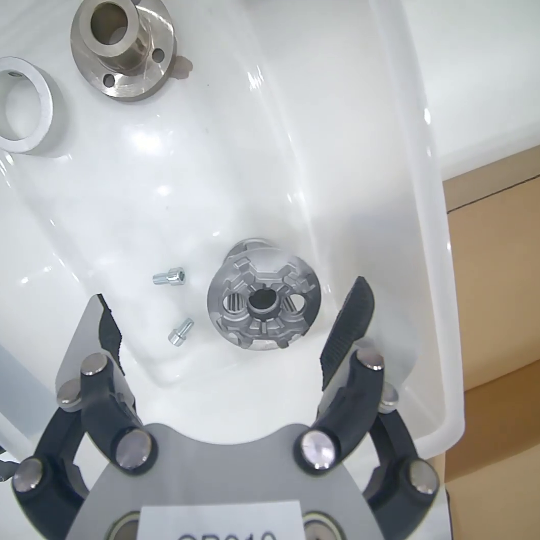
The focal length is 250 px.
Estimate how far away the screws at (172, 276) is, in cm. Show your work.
Physical span ≈ 2.4 cm
Edge pixels: (153, 276), (184, 276)
Span in pixels = 184 - 153 = 31 px
Depth = focal length * physical span / span in pixels = 250 * 2.4 / 31 = 19.4 cm
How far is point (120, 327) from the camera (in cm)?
20.2
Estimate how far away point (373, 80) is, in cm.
13.7
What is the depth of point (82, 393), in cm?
7.2
